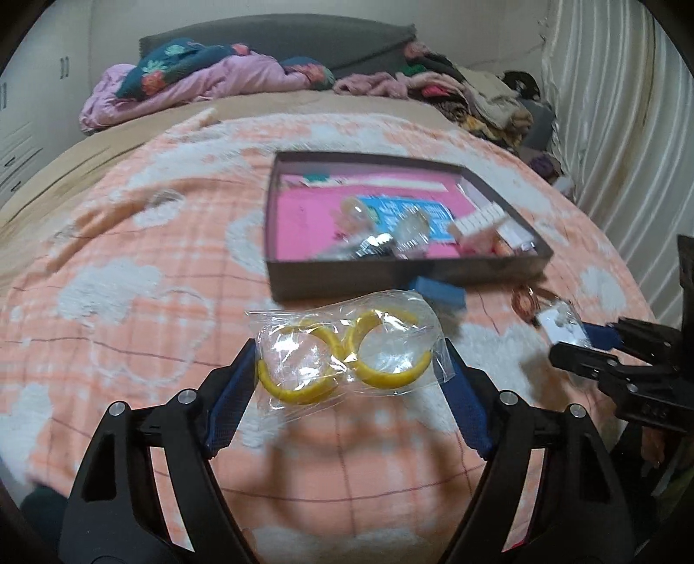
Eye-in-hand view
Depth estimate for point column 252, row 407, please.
14.4cm
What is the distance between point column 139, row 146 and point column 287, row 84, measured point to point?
96.7cm
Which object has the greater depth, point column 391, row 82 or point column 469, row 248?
point column 391, row 82
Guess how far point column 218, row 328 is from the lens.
17.3cm
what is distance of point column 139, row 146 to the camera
48.3cm
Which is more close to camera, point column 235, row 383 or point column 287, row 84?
point column 235, row 383
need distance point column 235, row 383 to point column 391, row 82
167.6cm
